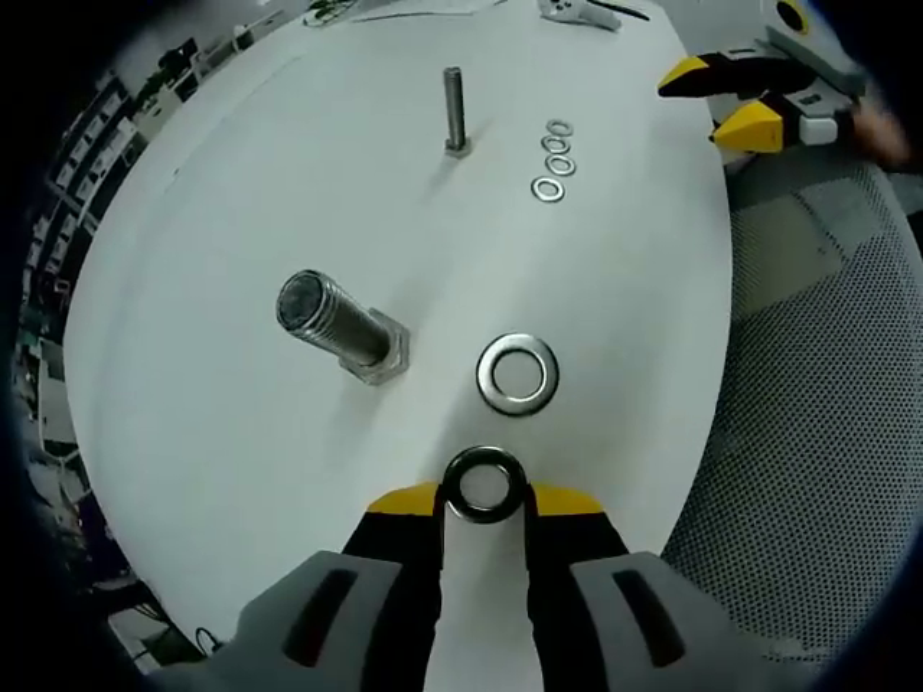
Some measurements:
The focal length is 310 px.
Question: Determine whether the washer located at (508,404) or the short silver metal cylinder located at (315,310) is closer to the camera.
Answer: Should be the short silver metal cylinder.

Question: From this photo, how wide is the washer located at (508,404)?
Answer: My estimate is 3.7 centimetres.

